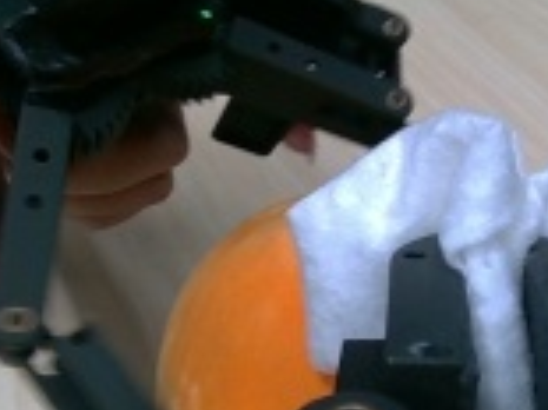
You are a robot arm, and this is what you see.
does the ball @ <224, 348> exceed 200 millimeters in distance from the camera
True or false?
false
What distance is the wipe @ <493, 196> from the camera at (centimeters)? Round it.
10 centimeters
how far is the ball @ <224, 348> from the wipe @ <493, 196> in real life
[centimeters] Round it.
4 centimeters
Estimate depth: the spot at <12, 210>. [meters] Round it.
0.16 meters
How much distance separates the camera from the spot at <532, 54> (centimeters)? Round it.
37 centimeters
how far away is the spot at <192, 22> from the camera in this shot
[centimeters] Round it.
18 centimeters
